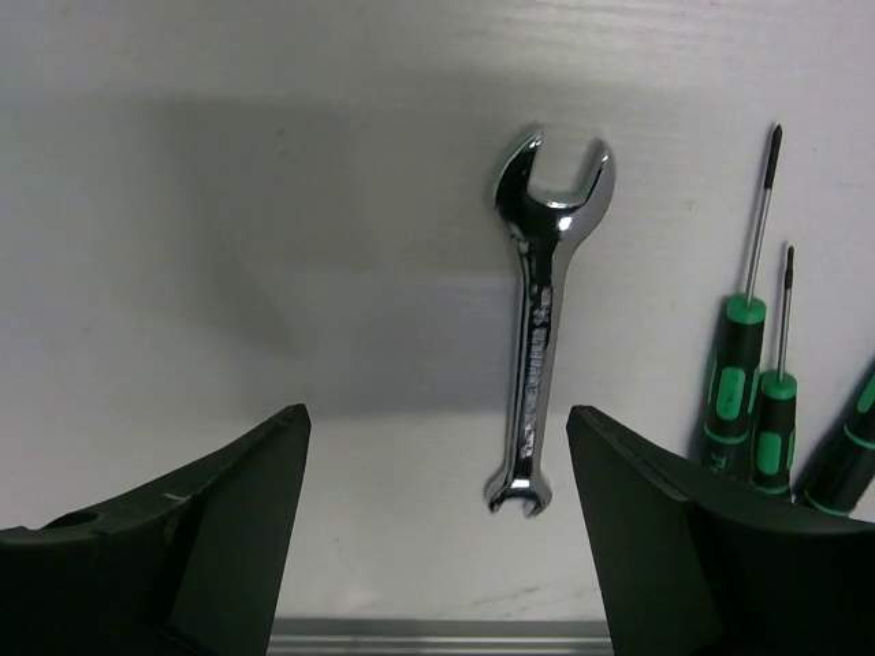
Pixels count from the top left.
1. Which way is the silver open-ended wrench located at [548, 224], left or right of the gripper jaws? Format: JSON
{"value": "right"}
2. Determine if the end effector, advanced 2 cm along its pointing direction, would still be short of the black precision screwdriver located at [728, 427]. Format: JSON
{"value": false}
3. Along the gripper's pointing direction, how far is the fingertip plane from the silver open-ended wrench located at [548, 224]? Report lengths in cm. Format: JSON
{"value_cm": 2.6}
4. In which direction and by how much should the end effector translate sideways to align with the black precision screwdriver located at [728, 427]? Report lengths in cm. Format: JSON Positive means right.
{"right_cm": 9.2}
